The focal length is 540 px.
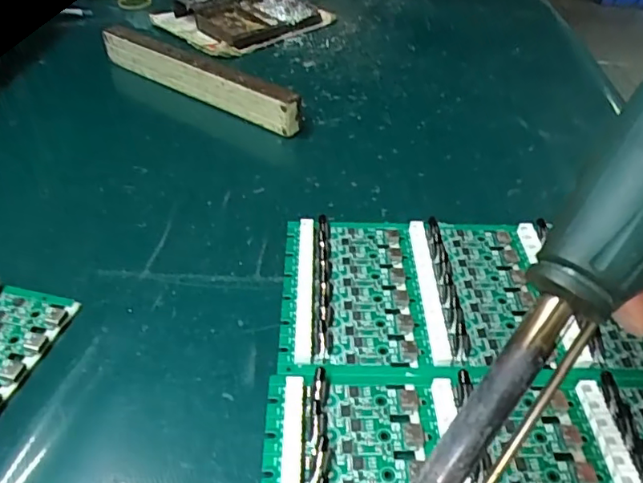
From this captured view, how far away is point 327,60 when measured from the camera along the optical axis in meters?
0.498

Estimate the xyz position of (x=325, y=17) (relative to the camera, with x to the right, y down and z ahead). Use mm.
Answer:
(4, -229, 556)

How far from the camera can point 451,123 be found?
41.5 centimetres

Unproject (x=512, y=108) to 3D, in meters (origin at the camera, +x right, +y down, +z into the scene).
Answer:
(0.153, -0.106, 0.437)

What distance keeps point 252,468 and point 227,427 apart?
2.1cm

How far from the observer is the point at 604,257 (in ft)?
0.520

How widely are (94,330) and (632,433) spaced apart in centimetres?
24.0

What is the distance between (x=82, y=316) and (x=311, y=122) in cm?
22.4

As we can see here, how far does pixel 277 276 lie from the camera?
11.46 inches

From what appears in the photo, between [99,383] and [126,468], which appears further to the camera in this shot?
[99,383]

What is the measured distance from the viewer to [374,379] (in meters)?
0.244

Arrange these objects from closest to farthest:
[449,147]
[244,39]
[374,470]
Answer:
[374,470], [449,147], [244,39]

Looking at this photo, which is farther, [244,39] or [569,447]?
[244,39]

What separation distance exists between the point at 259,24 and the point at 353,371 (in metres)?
0.389

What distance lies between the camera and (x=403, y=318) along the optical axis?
265 millimetres

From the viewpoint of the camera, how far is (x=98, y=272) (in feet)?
0.944

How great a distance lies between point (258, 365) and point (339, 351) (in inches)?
1.48

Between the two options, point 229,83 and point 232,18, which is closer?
point 229,83

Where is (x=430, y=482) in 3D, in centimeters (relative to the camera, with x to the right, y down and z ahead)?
(3.3, 7.3, 16.4)

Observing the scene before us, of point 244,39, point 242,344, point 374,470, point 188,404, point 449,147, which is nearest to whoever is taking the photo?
point 374,470

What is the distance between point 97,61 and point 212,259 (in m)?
0.275

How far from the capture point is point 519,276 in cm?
28.7

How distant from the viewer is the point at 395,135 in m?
0.400
